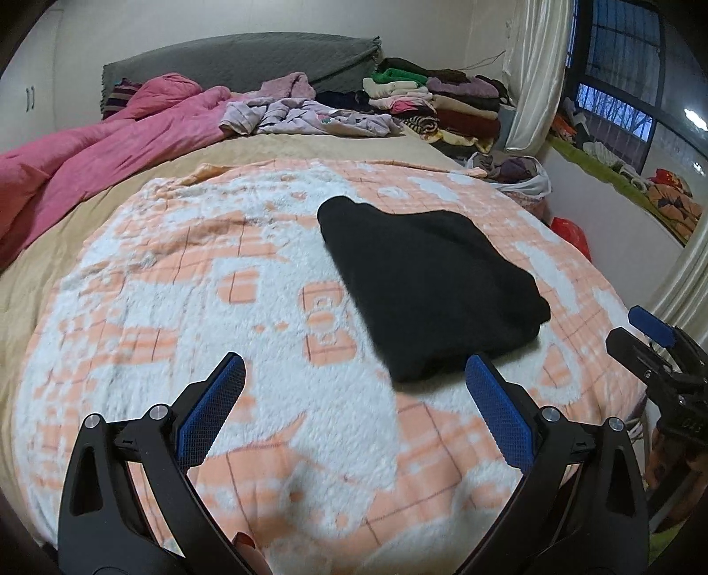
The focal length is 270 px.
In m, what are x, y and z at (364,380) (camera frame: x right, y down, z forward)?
(0.009, 0.081, 0.216)

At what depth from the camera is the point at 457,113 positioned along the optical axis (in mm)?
1456

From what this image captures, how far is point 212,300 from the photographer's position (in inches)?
10.23

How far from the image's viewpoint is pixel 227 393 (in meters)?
0.093

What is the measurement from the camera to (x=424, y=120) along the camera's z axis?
141.8cm

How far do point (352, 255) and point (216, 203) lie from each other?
289 mm

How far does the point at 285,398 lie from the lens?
0.195m

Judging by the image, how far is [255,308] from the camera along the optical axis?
0.262 metres

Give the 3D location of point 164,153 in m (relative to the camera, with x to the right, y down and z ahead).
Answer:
(-0.571, -0.388, 0.609)

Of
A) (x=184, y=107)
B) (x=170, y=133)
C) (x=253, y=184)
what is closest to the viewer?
(x=253, y=184)

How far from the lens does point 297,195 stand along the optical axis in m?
0.445

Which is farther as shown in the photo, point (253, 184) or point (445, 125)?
point (445, 125)

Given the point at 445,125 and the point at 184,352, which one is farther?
the point at 445,125

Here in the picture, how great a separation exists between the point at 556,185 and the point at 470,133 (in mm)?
697

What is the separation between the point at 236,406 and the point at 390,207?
39.6 cm

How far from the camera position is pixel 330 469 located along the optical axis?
159 millimetres

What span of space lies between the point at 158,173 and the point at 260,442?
2.375ft

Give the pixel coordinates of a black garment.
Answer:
(425, 283)
